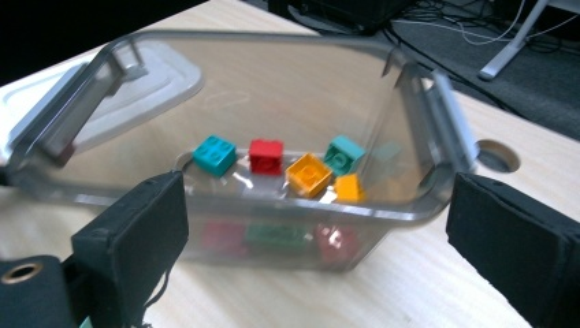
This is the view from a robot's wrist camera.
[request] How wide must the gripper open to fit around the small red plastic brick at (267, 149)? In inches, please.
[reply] 1.2 inches
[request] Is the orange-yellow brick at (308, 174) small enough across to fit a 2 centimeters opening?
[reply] nope
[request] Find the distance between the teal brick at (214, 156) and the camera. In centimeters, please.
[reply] 29.4 centimeters
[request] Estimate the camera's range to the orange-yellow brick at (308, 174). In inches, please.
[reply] 11.3 inches
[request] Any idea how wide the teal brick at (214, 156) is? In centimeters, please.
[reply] 3.6 centimeters
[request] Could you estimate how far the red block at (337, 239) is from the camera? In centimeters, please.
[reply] 18.5 centimeters
